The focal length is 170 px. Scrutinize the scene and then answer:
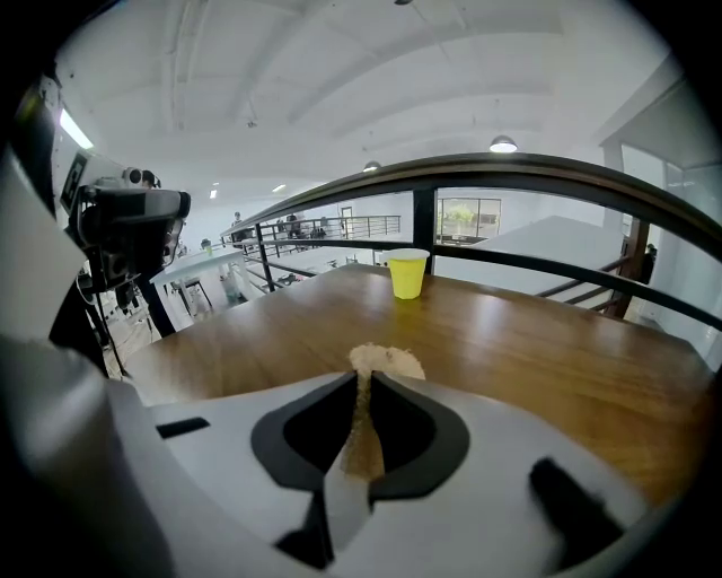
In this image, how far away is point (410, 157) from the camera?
176.31 inches

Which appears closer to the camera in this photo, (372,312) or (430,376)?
(430,376)

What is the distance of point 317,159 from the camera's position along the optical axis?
430.5 cm

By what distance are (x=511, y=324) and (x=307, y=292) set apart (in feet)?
1.225

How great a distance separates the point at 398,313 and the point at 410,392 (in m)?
0.186

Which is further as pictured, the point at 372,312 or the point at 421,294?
the point at 421,294

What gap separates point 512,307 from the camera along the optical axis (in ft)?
0.776

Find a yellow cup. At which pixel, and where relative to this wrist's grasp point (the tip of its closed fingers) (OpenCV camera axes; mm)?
[406, 274], offset (78, -76, 170)

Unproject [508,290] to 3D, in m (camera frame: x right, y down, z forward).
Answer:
(0.301, 0.004, 0.293)

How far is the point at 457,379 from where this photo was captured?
0.451 ft

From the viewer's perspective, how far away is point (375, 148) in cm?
435.9

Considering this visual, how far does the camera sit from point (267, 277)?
1.410 m

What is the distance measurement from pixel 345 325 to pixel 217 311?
96.87 inches

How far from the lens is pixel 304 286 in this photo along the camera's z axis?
15.44 inches

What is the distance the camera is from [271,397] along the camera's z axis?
0.062 metres

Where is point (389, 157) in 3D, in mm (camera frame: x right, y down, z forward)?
(822, -4233, 4645)

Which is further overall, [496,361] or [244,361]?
[244,361]

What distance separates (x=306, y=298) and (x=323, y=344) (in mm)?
150
